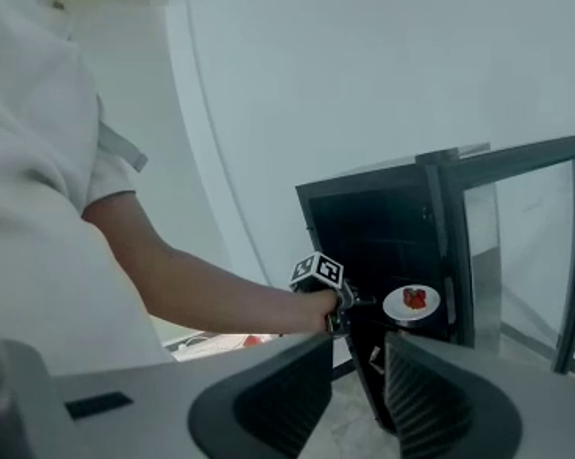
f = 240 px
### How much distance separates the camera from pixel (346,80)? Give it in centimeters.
84.5 cm

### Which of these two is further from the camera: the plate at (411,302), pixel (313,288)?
the plate at (411,302)

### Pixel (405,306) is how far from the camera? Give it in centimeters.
54.6 cm

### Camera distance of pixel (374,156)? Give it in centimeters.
91.4 cm

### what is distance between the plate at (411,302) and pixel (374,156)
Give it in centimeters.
62.9 cm

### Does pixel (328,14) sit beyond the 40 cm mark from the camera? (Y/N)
Y

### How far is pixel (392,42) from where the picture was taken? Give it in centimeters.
79.4 cm

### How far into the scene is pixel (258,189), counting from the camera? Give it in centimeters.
94.2 cm

